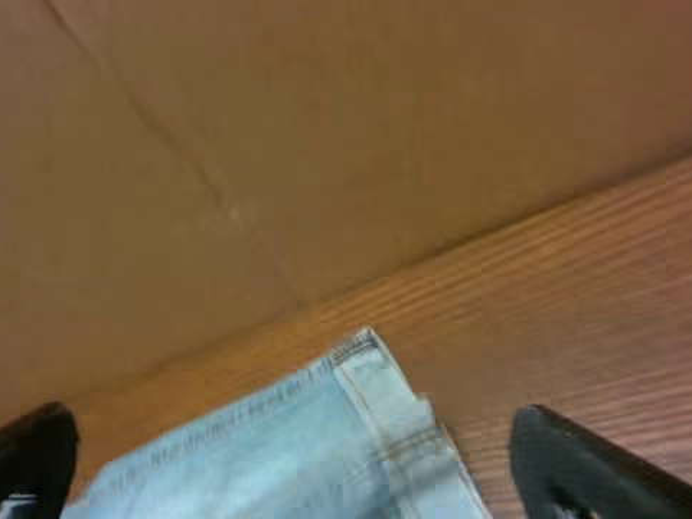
Query: In 3D, how far are the fingertips from the denim at pixel x=330, y=447?
(a) 15.6 in (b) 7.9 in
Result: (b)
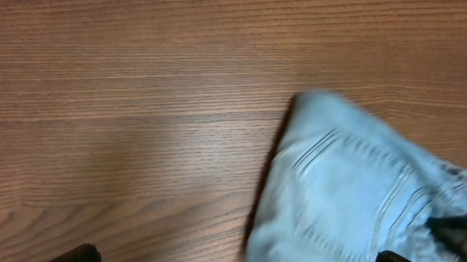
Query: In 3D, how far are the fingertips from the denim at pixel x=358, y=185?
(a) 4.9 in (b) 7.7 in (c) 11.8 in
Result: (c)
